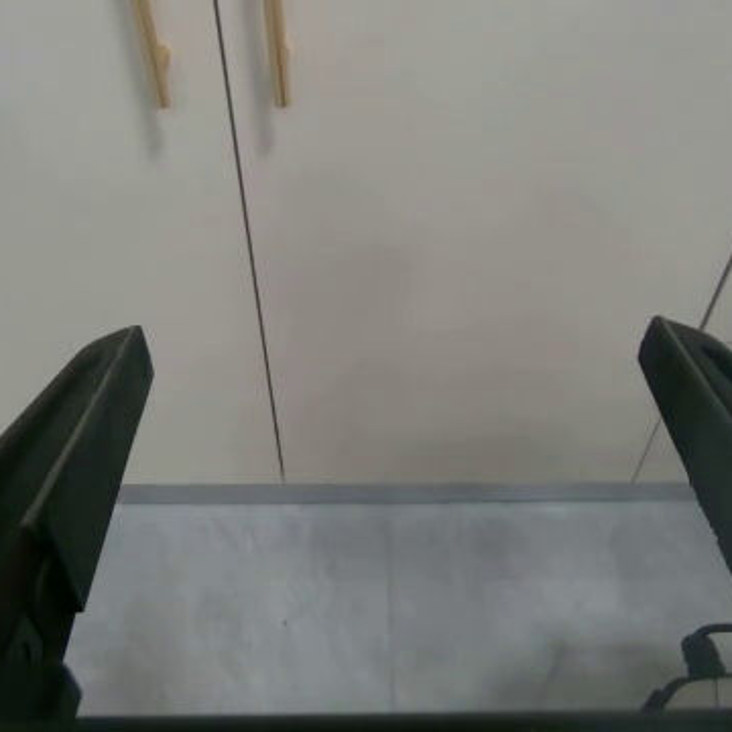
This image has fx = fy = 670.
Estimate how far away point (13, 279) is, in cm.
55.0
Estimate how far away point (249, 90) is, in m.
0.448
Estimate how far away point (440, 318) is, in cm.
58.5
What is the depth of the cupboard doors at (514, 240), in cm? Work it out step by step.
Actual span ≈ 38.5 cm
Endpoints: (257, 240), (730, 240)
Apparent span = 730 - 257 = 473 px
Distance = focal length × actual span / apparent span = 670 × 38.5 / 473 = 54.5 cm
